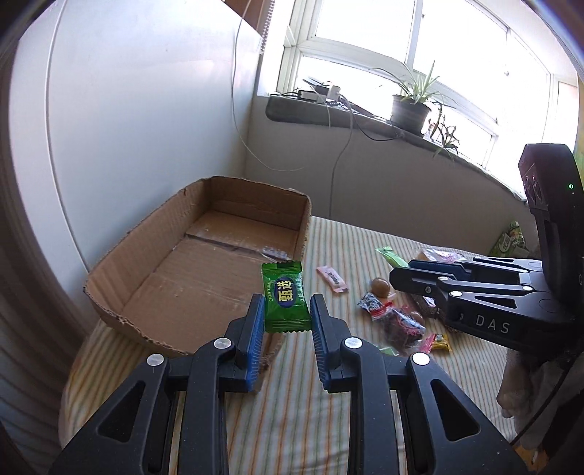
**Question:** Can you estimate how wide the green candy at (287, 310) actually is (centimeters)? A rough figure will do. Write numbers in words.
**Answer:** Two centimetres.

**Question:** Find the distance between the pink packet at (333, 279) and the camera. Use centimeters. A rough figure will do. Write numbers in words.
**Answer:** Twenty-eight centimetres.

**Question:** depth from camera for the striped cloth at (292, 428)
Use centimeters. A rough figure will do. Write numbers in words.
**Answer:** Thirteen centimetres.

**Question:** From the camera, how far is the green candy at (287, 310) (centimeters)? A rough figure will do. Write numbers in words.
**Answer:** Eleven centimetres.

